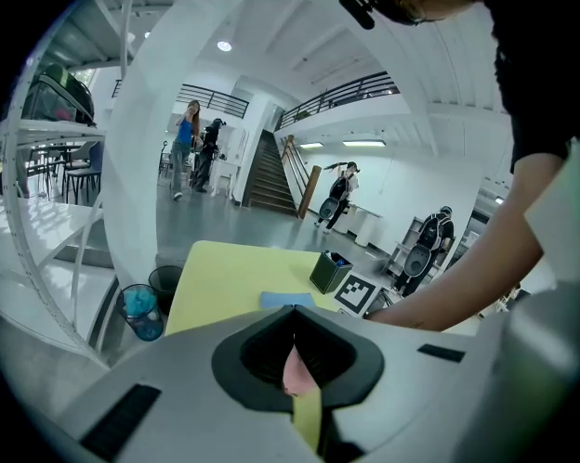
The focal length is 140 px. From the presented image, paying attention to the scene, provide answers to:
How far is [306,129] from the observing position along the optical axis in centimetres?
354.0

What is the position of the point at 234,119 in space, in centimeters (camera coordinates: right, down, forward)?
(-210.3, -429.2, 439.7)

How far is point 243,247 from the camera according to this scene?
21.08 inches

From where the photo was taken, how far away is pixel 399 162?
8.340 ft

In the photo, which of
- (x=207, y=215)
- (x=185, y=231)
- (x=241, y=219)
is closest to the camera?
(x=185, y=231)

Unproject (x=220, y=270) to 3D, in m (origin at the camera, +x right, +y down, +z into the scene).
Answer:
(-0.202, 0.113, 0.379)

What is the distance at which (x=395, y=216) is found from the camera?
103.01 inches

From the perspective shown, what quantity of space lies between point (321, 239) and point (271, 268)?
6.662ft

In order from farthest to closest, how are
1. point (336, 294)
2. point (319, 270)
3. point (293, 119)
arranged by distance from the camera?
1. point (293, 119)
2. point (319, 270)
3. point (336, 294)

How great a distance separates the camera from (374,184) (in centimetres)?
302.5

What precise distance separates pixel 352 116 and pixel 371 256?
281.3 cm

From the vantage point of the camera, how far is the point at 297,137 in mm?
4496

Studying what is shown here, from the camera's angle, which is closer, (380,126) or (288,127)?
(380,126)

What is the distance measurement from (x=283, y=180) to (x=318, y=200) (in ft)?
4.262

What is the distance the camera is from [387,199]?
2.772 meters

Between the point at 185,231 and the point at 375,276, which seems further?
the point at 375,276

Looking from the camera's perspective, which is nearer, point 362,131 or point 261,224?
point 261,224

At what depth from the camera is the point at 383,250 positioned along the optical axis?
109.00 inches

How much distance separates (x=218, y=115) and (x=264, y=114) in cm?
371.1

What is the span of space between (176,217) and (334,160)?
4.243 meters

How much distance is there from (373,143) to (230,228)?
3279 millimetres

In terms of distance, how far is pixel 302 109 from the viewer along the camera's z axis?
4299 millimetres

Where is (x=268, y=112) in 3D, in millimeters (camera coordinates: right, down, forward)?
(-399, -2154, 2120)
